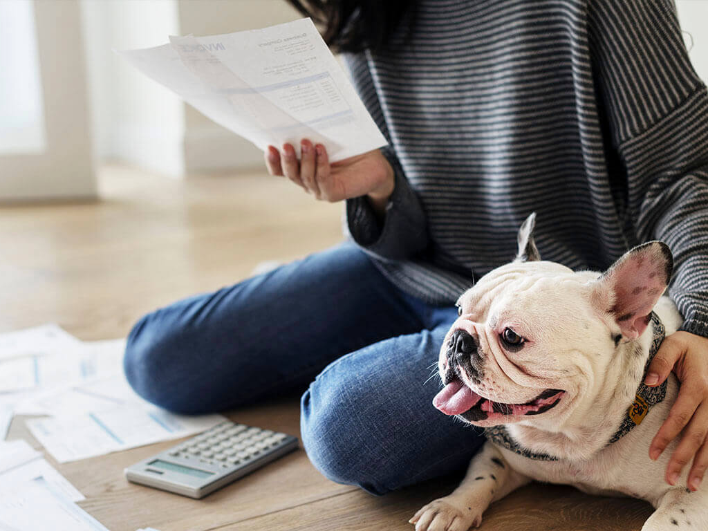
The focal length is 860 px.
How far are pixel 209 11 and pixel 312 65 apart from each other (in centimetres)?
279

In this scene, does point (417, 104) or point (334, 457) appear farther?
point (417, 104)

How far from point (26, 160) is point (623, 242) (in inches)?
102

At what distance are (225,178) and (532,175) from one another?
8.62ft

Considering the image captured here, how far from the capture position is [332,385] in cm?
117

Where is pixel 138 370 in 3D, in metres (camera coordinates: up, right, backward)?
(-0.18, -0.37, -1.49)

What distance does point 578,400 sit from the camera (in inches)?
35.6

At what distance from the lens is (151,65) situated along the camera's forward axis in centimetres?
109

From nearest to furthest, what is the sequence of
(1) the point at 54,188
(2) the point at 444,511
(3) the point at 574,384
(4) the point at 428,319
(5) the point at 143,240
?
1. (3) the point at 574,384
2. (2) the point at 444,511
3. (4) the point at 428,319
4. (5) the point at 143,240
5. (1) the point at 54,188

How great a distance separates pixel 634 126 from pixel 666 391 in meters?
0.36

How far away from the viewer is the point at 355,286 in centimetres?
143

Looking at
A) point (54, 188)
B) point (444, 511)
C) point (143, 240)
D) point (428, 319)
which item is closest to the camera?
point (444, 511)

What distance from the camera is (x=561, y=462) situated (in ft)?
3.40

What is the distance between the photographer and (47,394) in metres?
1.58

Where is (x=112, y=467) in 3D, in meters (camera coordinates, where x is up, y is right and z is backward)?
(-0.31, -0.37, -1.30)

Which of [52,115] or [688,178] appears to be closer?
[688,178]

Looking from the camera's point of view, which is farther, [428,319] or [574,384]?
[428,319]

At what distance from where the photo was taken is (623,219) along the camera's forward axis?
121 cm

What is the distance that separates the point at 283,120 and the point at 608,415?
553 mm

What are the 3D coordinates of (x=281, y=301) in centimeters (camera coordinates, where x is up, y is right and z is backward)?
(-6, -12, -144)

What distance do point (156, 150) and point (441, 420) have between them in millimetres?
3155

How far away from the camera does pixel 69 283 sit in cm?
226

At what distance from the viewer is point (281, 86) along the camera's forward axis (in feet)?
3.47
